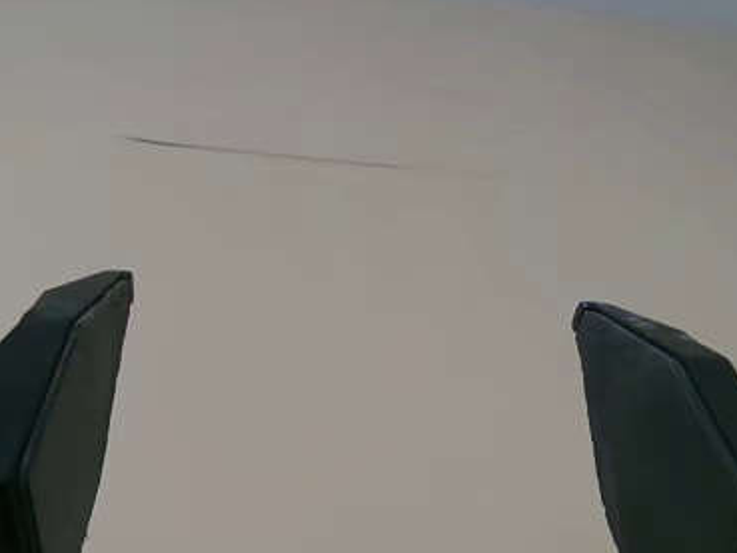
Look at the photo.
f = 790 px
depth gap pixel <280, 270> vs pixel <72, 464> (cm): 24
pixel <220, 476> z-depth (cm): 23
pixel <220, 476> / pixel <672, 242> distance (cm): 27
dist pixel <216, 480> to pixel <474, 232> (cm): 20
